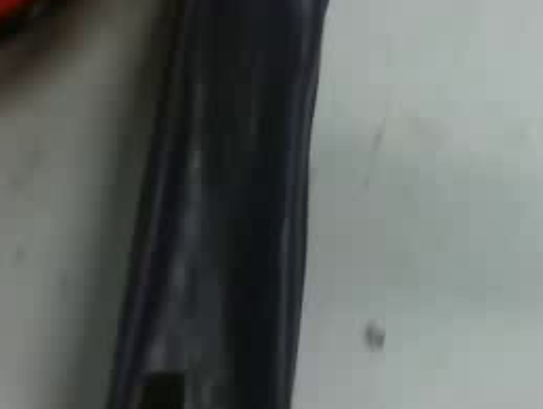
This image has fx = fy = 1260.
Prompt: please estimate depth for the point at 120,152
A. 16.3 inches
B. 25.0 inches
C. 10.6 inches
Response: C

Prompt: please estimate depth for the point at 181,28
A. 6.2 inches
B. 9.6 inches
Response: B

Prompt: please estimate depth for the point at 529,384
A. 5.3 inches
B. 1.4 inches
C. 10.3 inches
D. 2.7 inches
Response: C

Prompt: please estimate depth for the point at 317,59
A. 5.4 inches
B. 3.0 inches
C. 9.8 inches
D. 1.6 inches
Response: C

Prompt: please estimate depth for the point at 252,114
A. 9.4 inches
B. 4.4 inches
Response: A

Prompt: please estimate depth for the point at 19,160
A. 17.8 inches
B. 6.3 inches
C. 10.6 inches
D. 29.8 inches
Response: C

